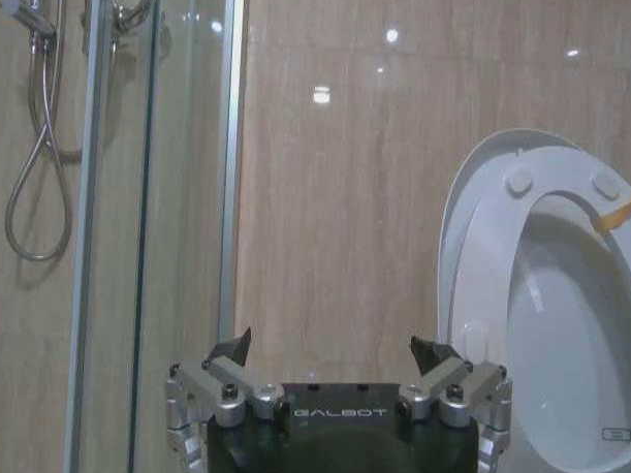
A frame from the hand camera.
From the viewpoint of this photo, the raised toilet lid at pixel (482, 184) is 0.562 m away.
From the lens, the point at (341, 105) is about 0.868 m away.
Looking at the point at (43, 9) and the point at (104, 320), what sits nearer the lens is the point at (104, 320).
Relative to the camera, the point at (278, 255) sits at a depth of 0.833 m.
